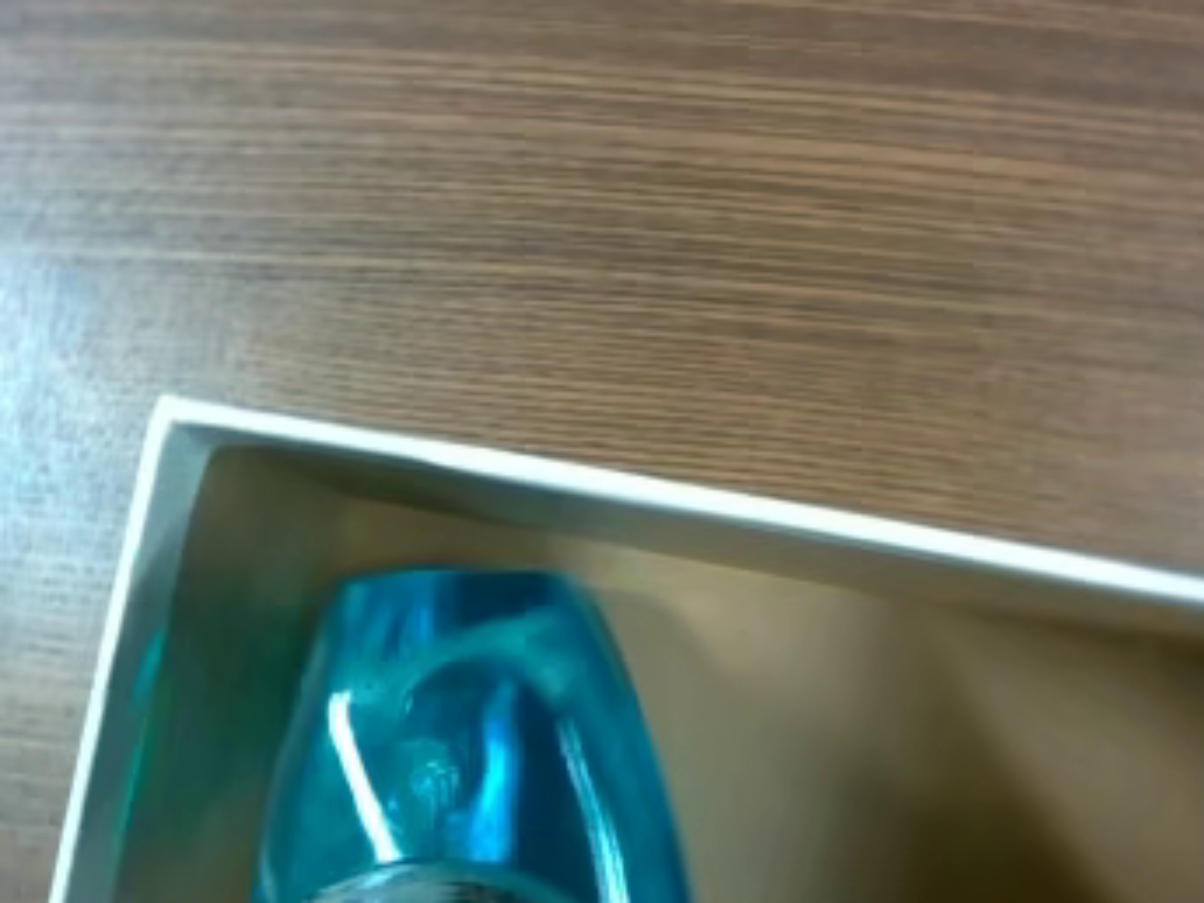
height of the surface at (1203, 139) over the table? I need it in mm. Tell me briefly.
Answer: It's 0mm up.
